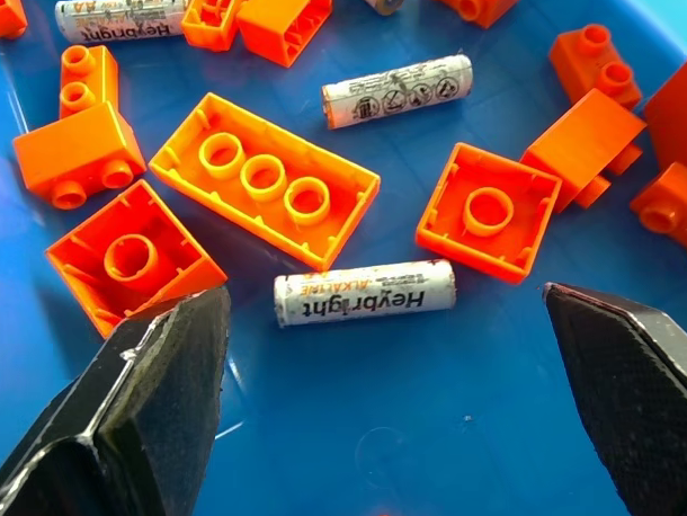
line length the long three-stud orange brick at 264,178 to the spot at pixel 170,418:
83 mm
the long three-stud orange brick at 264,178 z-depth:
133 mm
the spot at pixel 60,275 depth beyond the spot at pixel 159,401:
62 mm
